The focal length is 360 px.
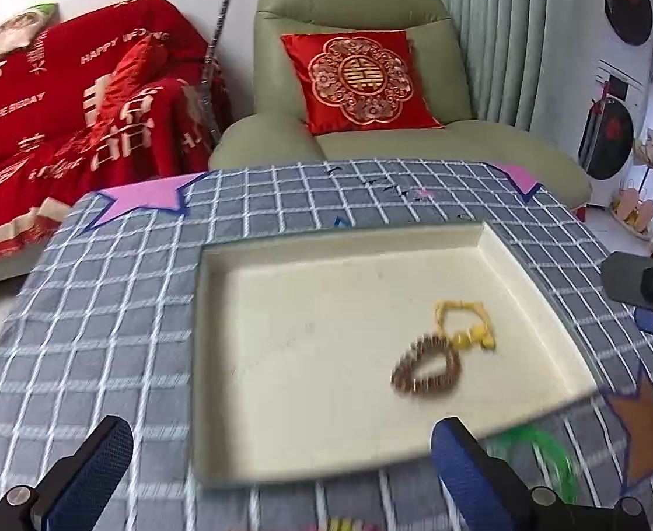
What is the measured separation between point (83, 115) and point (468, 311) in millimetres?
1511

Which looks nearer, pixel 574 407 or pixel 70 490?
pixel 70 490

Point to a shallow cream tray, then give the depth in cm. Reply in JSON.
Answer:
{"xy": [219, 325], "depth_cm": 27.4}

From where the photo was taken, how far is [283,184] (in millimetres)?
474

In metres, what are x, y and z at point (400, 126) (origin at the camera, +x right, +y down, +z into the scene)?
(0.223, -0.414, 0.999)

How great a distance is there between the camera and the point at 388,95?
3.224 ft

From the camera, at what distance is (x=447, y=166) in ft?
1.808

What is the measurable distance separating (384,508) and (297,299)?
7.13 inches

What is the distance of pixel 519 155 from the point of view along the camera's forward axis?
0.848 meters

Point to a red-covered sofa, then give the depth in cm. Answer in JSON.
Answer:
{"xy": [32, 139], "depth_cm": 107.8}

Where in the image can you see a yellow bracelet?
(462,322)

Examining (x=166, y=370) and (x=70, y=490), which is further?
(x=166, y=370)

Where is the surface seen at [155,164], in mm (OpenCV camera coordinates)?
(-424, -272, 822)

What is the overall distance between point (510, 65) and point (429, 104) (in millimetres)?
359

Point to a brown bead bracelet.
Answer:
[424, 368]

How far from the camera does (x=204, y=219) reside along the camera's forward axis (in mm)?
405

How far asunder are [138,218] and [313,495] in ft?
1.255

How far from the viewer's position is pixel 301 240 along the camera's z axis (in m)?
0.327

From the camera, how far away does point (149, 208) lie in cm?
43.1

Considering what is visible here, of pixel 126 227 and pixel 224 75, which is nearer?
pixel 126 227

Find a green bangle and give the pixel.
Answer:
(540, 456)

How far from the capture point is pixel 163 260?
0.346 m
